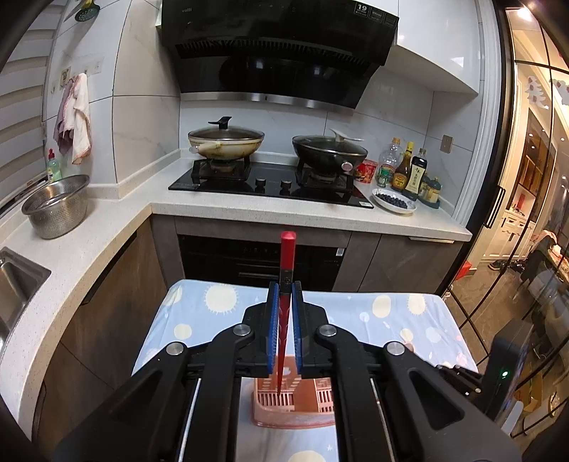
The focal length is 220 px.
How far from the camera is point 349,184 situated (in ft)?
2.83

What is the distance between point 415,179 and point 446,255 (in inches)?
15.60

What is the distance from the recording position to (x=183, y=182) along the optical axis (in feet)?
2.45

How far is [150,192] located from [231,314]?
1.793 feet

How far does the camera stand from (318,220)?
2.189 ft

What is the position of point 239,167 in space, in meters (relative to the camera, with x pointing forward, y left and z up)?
(0.915, 0.198, 0.275)

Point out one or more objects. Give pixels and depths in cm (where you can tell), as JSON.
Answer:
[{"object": "hob", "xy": [270, 185], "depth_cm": 81.4}, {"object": "steel colander", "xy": [57, 206]}, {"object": "pink utensil holder", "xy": [294, 408]}]

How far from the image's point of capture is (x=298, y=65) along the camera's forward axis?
2.488 feet

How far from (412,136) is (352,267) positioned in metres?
0.92

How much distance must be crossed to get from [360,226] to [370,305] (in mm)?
319

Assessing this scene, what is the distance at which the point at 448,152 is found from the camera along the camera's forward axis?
876 millimetres

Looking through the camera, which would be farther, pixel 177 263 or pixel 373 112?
pixel 373 112

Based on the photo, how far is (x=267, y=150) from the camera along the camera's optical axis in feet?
3.64

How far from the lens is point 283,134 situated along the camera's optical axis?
3.496 ft

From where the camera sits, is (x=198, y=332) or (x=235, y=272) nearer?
(x=198, y=332)

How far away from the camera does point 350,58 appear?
25.50 inches

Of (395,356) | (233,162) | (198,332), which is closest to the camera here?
(395,356)

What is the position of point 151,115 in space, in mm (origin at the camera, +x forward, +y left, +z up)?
(692, 551, 477)
